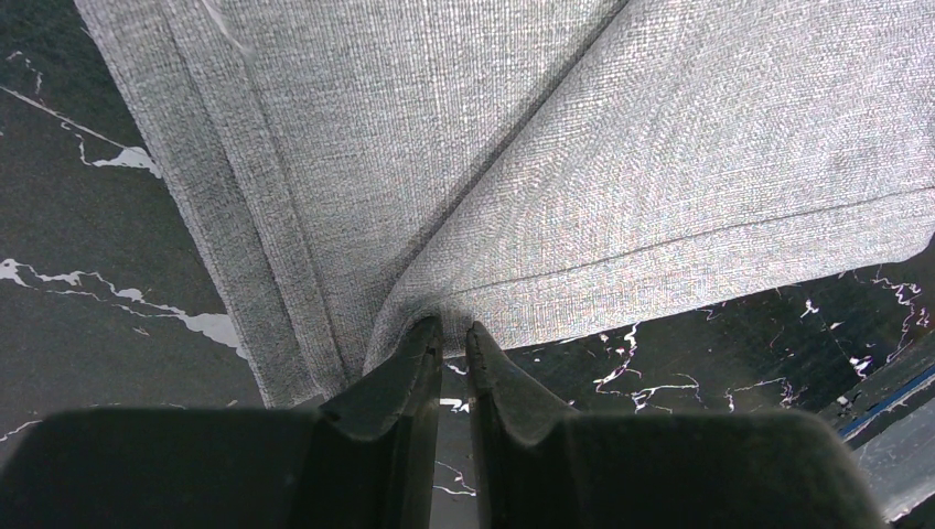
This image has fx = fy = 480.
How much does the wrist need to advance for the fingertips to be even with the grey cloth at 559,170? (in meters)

around 0.016 metres

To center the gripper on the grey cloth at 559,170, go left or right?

right

